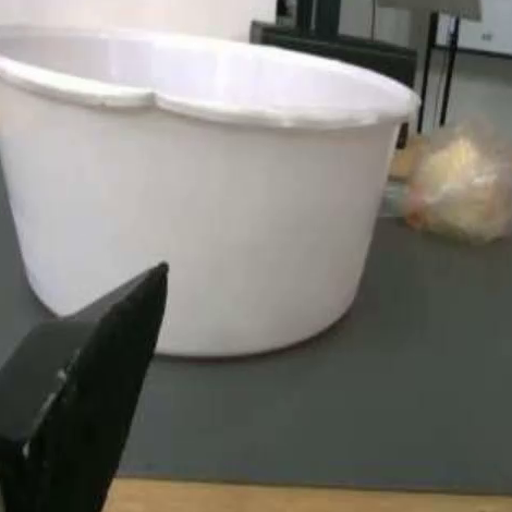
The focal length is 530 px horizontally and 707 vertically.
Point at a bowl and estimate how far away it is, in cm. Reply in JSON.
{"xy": [187, 177], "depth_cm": 19.9}
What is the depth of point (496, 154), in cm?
42.3
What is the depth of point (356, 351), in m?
0.273
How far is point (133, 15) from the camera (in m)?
0.752
